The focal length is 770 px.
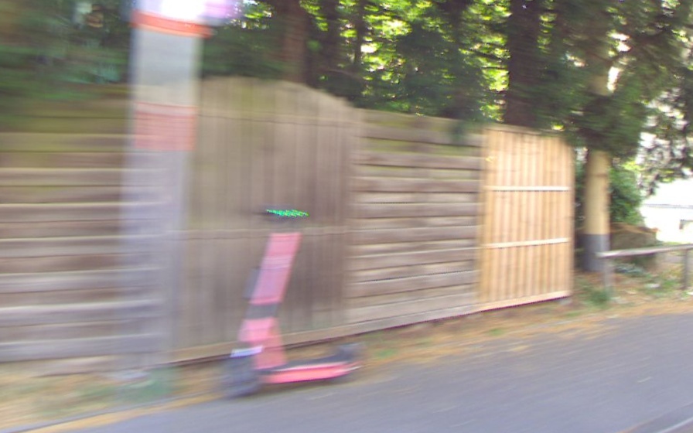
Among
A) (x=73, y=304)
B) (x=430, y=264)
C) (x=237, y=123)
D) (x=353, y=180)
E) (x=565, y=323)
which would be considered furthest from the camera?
(x=565, y=323)

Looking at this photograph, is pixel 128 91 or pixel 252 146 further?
pixel 252 146

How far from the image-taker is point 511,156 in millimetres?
7884

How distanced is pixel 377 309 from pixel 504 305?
77.7 inches

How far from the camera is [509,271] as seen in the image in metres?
8.01

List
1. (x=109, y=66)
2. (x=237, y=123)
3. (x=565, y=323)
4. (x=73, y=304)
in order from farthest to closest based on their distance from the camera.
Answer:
(x=565, y=323)
(x=237, y=123)
(x=73, y=304)
(x=109, y=66)

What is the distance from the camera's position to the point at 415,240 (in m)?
6.90

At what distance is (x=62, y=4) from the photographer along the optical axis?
411 centimetres

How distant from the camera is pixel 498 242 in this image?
777 cm

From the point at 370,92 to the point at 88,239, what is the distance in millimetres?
3193

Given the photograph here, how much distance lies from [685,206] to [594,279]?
24.7 m

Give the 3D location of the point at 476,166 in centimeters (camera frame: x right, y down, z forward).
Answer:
(121, -46, 743)

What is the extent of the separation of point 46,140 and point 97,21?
89 cm

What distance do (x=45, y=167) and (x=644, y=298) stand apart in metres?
7.61

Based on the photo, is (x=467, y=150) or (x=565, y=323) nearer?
(x=467, y=150)

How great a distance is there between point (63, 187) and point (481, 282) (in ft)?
14.1

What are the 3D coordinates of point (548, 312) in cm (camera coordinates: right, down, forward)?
(209, 96, 833)

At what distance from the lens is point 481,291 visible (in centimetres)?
762

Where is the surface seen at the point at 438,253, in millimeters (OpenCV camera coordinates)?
(821, 317, 7102)

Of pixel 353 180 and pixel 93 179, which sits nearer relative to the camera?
pixel 93 179

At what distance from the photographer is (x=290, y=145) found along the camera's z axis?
573cm

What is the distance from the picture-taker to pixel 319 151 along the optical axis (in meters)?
5.95

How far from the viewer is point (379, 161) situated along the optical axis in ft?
21.2
